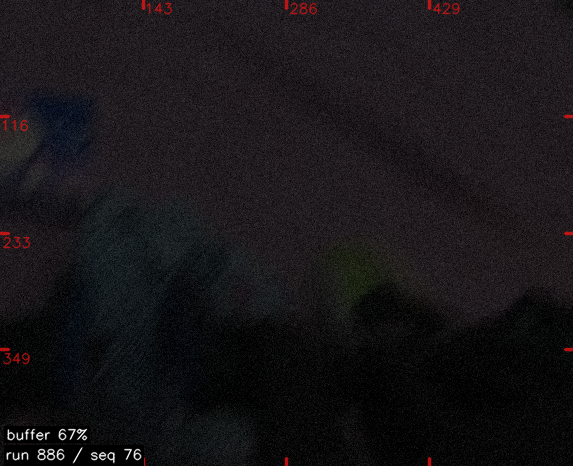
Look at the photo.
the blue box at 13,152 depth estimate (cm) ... 24
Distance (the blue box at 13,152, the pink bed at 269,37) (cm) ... 16
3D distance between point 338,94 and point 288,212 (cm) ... 8
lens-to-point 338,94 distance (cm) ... 34
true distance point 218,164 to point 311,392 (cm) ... 23
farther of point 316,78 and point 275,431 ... point 316,78
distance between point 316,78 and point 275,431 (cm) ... 29
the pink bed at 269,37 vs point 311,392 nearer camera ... point 311,392
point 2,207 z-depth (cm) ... 25
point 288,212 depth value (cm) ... 31
